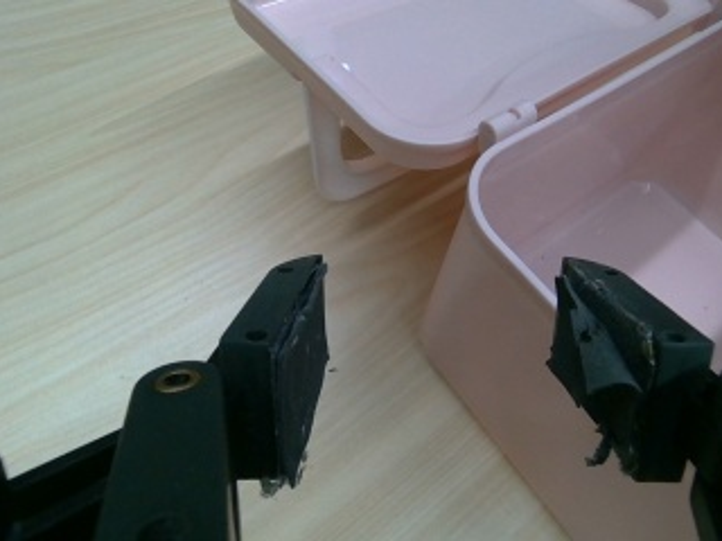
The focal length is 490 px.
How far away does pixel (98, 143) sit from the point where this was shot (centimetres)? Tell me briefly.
Somewhere near 30.5 centimetres.

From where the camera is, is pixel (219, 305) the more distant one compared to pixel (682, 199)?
no

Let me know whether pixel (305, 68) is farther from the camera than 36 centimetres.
no

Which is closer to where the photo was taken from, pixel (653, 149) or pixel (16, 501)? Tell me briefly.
Pixel (16, 501) is in front.

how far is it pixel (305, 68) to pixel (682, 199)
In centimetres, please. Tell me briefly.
Around 25.9 centimetres, point to point.

